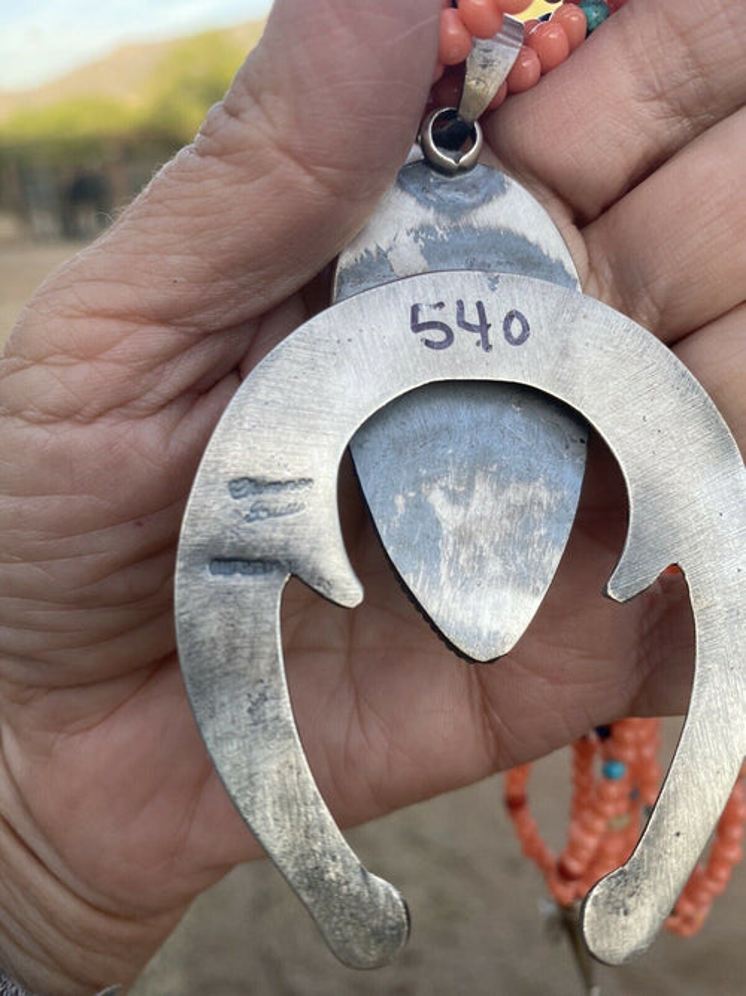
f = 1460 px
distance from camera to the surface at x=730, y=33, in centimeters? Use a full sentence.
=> Measured from the camera, the surface at x=730, y=33 is 19 centimeters away.
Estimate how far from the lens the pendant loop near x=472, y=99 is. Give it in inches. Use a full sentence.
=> Relative to the camera, the pendant loop near x=472, y=99 sits at a depth of 7 inches.
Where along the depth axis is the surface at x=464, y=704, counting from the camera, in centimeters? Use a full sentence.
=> The surface at x=464, y=704 sits 22 centimeters from the camera.
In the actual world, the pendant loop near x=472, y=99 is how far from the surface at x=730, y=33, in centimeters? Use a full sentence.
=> The Euclidean distance from the pendant loop near x=472, y=99 to the surface at x=730, y=33 measures 4 centimeters.
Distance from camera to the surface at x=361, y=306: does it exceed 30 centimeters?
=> no
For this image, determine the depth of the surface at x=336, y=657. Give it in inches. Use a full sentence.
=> The camera sees the surface at x=336, y=657 at a depth of 9 inches.
